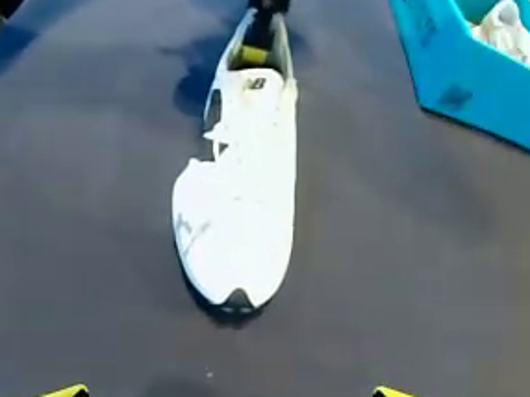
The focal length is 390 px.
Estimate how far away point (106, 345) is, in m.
0.317
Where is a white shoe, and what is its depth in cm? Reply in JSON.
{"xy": [232, 193], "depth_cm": 30.3}
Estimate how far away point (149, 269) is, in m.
0.348
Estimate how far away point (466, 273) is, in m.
0.388
